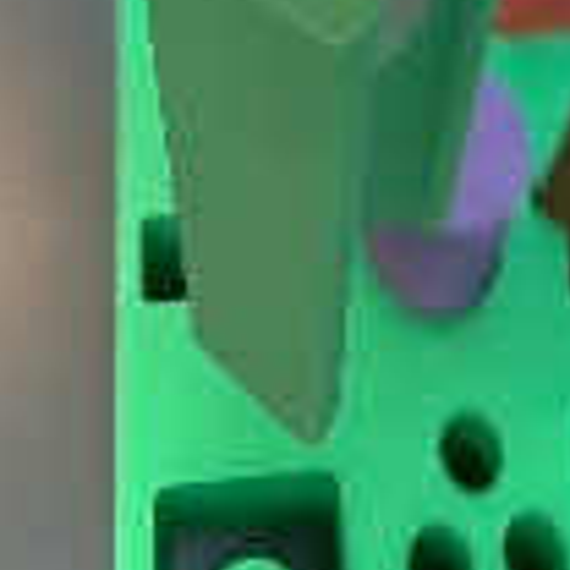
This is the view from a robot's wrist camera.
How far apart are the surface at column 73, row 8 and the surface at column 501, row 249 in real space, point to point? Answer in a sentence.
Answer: From the surface at column 73, row 8 to the surface at column 501, row 249 it is 8.9 in.
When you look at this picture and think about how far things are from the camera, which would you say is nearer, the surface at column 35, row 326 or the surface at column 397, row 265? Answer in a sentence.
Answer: Between the surface at column 35, row 326 and the surface at column 397, row 265, the lens is nearest to the surface at column 397, row 265.
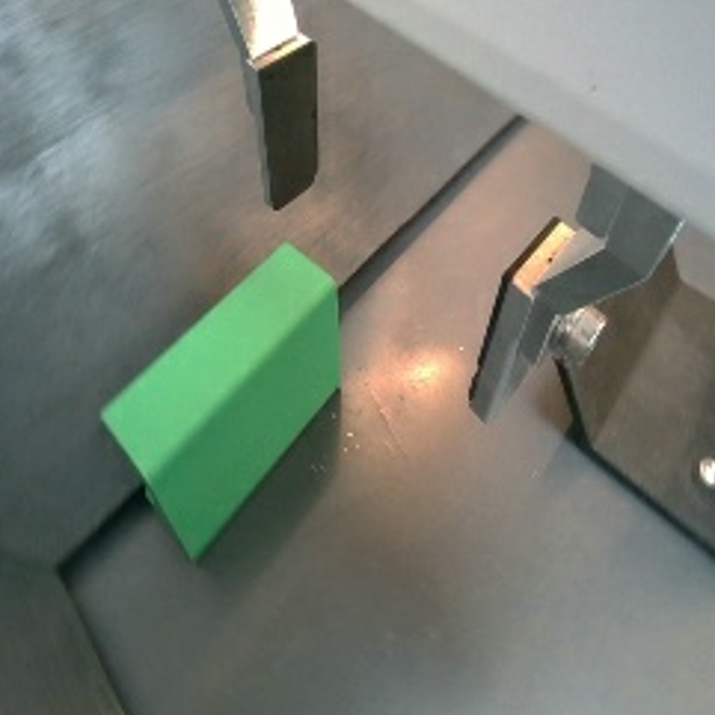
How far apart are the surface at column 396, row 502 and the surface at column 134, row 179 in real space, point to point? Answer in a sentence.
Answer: From the surface at column 396, row 502 to the surface at column 134, row 179 it is 6.8 in.
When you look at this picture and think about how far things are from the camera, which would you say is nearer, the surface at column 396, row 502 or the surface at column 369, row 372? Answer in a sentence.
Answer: Between the surface at column 396, row 502 and the surface at column 369, row 372, the lens is nearest to the surface at column 396, row 502.
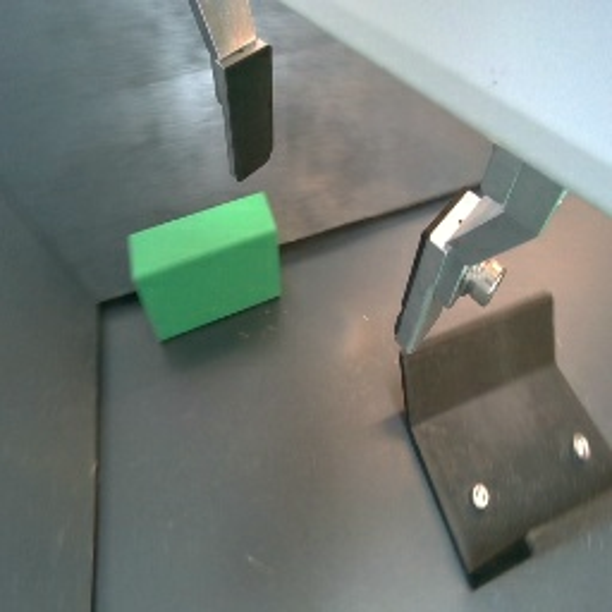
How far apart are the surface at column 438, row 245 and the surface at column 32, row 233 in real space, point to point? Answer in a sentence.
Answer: From the surface at column 438, row 245 to the surface at column 32, row 233 it is 11.9 in.
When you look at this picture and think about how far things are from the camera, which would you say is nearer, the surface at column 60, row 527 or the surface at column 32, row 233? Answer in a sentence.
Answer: Between the surface at column 60, row 527 and the surface at column 32, row 233, the lens is nearest to the surface at column 60, row 527.
